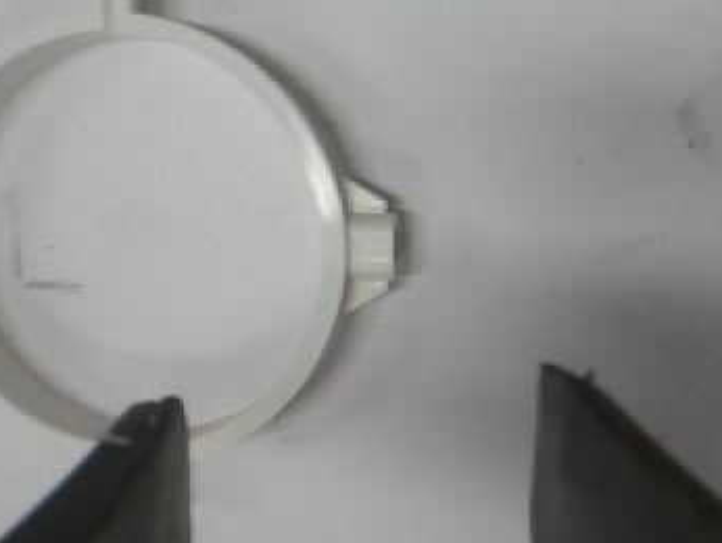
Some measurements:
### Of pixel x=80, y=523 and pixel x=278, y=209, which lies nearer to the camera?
I'd say pixel x=80, y=523.

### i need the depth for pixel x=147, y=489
Its depth is about 0.099 m.

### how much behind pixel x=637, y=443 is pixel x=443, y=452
Roughly 0.187 m.

